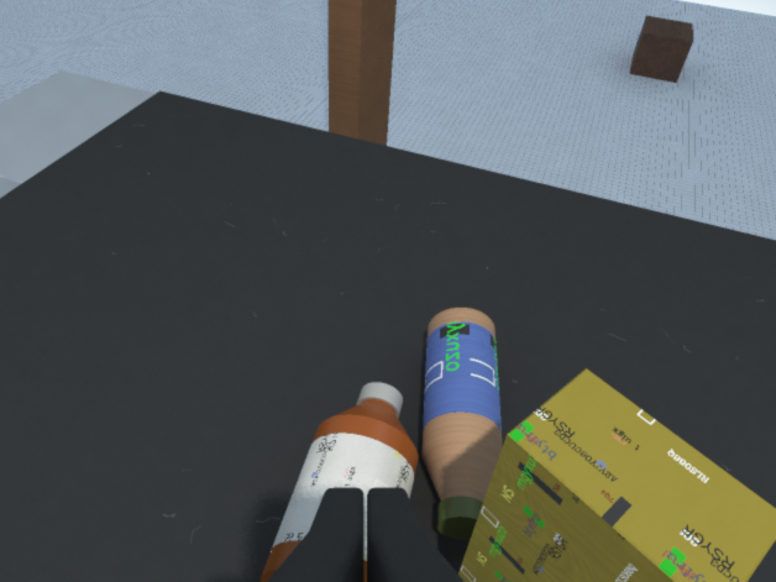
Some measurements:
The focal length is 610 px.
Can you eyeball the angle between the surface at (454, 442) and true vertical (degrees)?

60 deg.

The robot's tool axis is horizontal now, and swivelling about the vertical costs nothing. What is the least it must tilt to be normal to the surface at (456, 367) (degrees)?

74 deg.

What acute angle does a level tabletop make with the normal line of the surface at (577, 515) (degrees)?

0 deg.

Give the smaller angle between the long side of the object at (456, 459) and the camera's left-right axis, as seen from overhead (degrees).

85 deg.

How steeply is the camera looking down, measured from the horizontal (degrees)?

44 deg.

